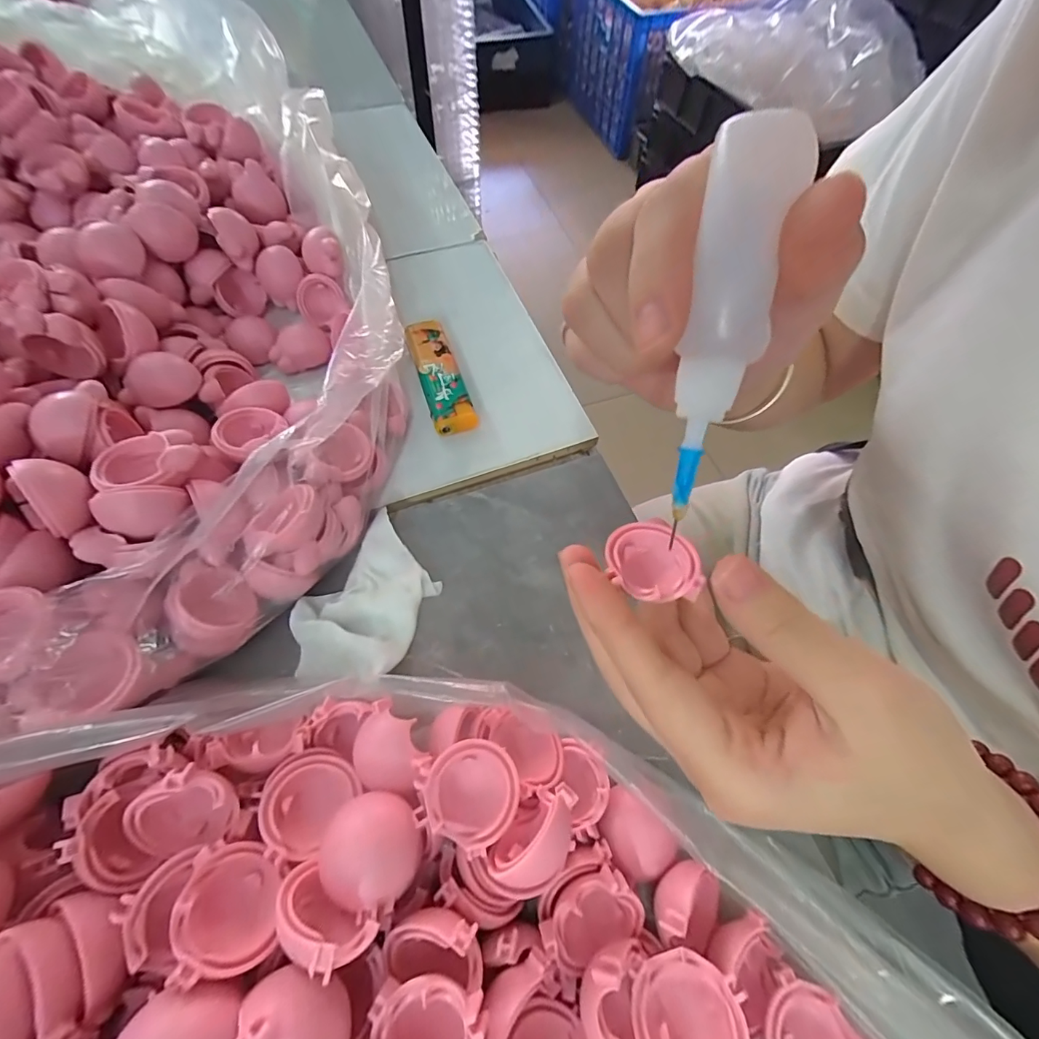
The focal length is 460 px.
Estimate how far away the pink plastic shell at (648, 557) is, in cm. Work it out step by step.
Edge pixels: (605, 561), (701, 562)
True span ≈ 3.2 cm
Apparent span = √((701 - 605)² + (562 - 561)²) = 96 px
Distance = focal length × true span / apparent span = 460 × 3.2 / 96 = 15.3 cm
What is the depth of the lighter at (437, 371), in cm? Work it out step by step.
Edge pixels: (422, 321), (459, 433)
True span ≈ 6.7 cm
Apparent span = √((459 - 422)² + (433 - 321)²) = 118 px
Distance = focal length × true span / apparent span = 460 × 6.7 / 118 = 26.1 cm
